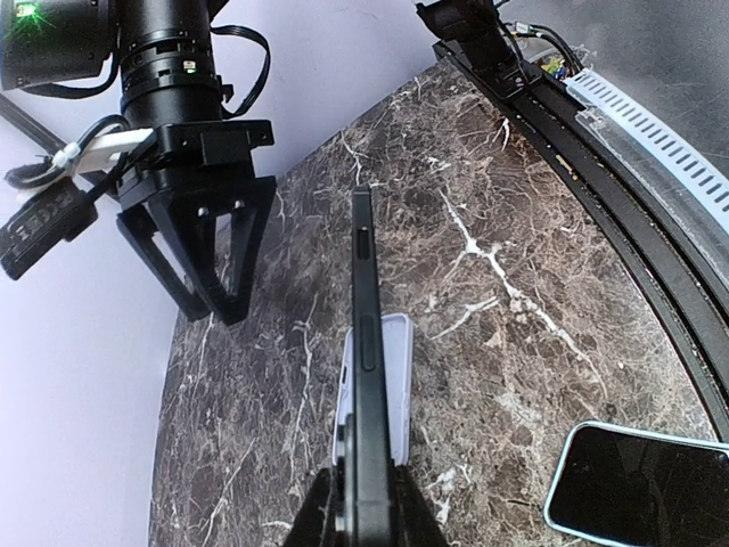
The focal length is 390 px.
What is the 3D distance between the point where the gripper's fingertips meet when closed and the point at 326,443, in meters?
0.291

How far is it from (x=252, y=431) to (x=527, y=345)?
0.330m

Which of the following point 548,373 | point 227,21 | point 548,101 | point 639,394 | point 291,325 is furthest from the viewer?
point 227,21

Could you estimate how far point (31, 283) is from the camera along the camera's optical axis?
536 mm

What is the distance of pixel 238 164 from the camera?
178 millimetres

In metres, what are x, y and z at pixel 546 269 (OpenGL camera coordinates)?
(0.162, 0.004, -0.306)

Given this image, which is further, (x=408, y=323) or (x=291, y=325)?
(x=291, y=325)

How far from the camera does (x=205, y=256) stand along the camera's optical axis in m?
0.176

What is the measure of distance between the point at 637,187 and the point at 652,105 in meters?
0.113

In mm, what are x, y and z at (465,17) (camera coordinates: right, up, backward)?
(134, 312, -393)

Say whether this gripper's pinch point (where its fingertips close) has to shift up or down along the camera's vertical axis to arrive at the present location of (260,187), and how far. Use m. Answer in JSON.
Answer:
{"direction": "up", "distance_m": 0.098}

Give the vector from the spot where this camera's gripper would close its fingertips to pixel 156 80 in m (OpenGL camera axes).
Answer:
(-0.101, 0.151, -0.069)

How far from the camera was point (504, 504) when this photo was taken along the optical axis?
0.758 feet

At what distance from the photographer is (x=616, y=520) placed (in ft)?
0.560

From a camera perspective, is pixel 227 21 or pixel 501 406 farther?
pixel 227 21

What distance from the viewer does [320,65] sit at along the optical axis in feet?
2.198

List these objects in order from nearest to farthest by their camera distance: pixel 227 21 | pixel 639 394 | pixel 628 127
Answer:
pixel 639 394
pixel 628 127
pixel 227 21

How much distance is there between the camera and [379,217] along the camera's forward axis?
19.20 inches

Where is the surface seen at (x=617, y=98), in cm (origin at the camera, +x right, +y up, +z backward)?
(28.4, 19.0, -32.7)

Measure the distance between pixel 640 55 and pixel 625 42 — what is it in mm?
38

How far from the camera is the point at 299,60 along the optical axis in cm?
65.9

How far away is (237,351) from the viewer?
0.539 metres

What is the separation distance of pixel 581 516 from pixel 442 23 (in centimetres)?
51.8

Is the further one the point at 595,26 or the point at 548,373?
the point at 595,26

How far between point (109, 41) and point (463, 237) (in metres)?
0.342

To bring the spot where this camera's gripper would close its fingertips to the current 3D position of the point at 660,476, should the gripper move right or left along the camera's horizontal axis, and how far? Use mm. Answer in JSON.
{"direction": "right", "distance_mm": 185}

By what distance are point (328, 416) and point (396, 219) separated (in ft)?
0.783
